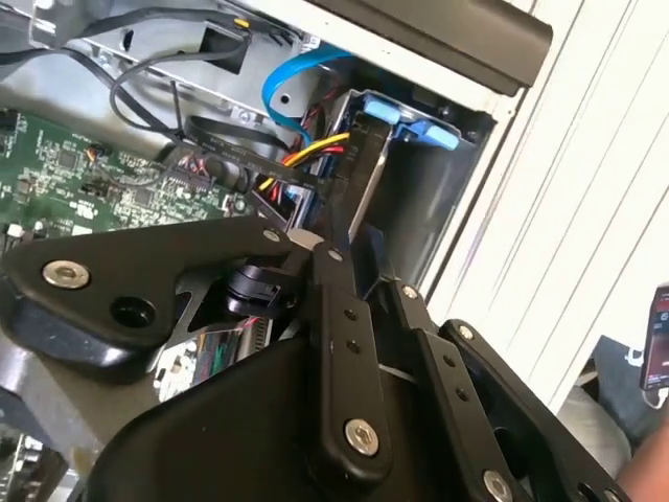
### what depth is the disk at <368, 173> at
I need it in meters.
about 0.20 meters

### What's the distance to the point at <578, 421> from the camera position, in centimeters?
about 72 centimeters

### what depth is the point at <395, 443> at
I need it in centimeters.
about 7 centimeters

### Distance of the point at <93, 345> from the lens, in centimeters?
about 6 centimeters

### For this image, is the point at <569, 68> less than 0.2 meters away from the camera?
no

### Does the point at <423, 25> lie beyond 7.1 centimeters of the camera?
yes

